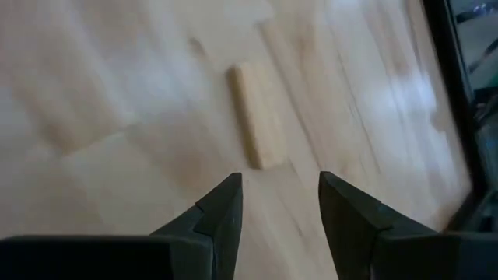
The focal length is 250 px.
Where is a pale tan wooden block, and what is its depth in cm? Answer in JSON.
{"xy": [254, 84], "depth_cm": 19.7}
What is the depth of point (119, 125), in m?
0.15
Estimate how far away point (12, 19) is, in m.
0.13
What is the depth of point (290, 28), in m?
0.21
